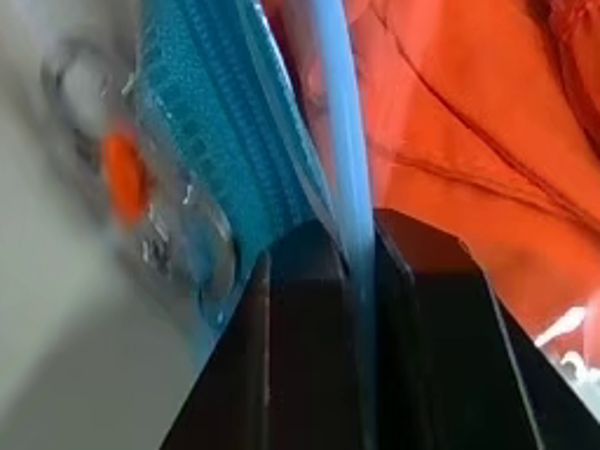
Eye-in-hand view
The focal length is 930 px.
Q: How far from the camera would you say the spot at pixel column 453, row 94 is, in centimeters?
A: 11.4 cm
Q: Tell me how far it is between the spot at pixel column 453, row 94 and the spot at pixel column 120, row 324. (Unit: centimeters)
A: 5.1 cm
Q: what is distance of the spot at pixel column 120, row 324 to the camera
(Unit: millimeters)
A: 121 mm
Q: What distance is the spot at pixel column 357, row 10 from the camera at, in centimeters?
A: 11.0 cm
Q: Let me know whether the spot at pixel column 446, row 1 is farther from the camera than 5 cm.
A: yes
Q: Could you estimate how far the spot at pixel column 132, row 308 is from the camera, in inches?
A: 4.8 in
